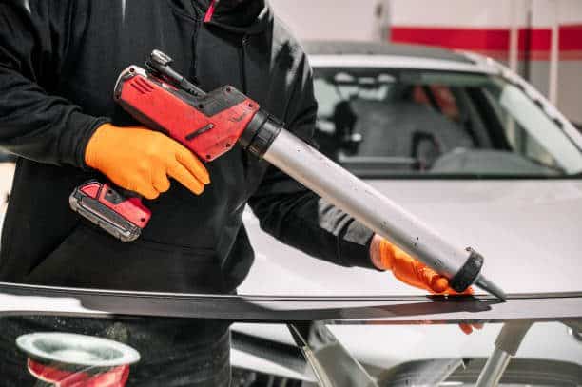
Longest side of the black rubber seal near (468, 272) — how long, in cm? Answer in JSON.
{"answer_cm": 6}
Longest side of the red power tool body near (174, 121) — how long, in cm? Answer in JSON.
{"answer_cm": 26}
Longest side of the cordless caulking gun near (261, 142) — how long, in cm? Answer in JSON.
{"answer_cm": 59}
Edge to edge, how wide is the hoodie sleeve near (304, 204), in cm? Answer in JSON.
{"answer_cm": 15}
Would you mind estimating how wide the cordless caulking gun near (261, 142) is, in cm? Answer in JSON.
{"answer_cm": 26}
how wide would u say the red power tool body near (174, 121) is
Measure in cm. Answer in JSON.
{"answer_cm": 16}
